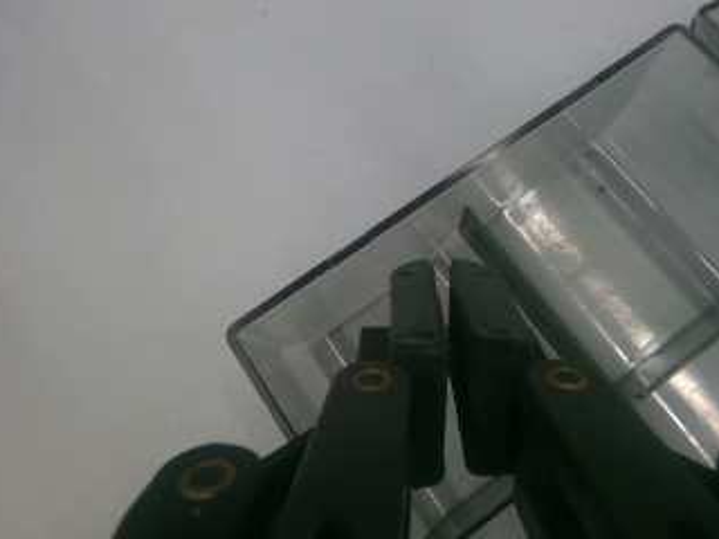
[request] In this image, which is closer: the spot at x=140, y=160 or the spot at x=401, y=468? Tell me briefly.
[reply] That would be the spot at x=401, y=468.
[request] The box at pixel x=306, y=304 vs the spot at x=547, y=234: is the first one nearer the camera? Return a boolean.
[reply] true
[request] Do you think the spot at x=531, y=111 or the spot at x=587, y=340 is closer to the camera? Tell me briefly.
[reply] The spot at x=587, y=340, it seems.
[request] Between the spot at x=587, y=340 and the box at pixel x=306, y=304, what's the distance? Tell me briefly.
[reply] Somewhere around 8.0 cm.
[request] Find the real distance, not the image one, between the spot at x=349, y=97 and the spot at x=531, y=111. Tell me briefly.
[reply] It comes to 6.0 cm.
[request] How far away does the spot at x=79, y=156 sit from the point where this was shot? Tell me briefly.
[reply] I'd estimate 17.1 cm.
